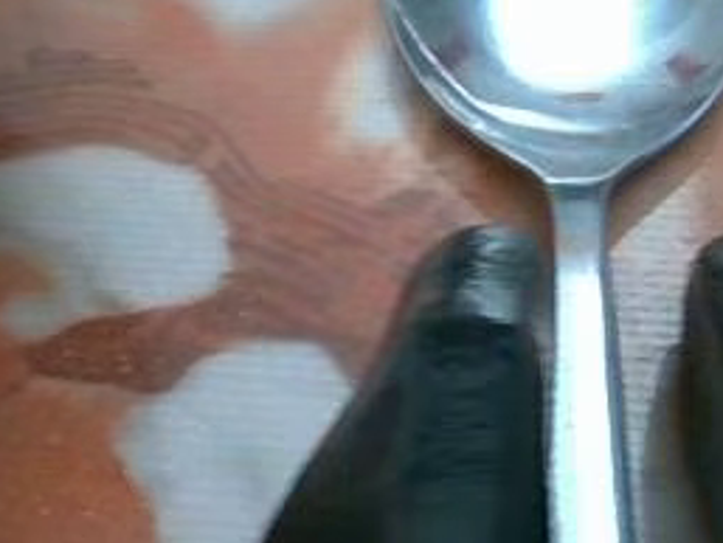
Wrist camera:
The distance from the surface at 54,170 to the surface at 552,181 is 2 inches.
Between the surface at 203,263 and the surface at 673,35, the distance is 2 inches.
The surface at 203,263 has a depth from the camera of 4 inches.
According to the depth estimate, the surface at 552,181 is 5 inches from the camera.
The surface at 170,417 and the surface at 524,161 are 2 inches apart.
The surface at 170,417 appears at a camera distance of 4 inches.
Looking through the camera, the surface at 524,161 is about 5 inches away.
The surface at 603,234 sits 4 inches from the camera.
